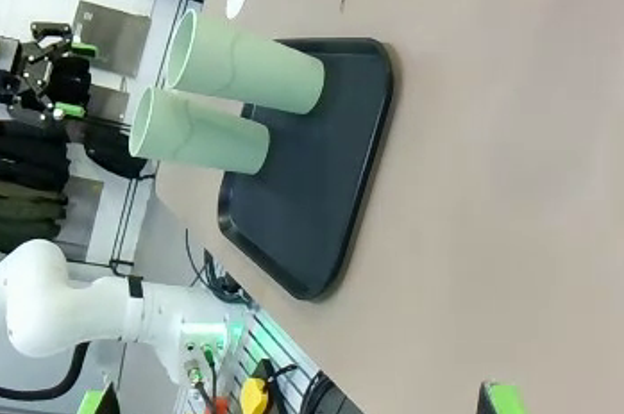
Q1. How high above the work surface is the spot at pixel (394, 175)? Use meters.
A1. About 0.000 metres

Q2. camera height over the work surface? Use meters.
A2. About 0.323 metres

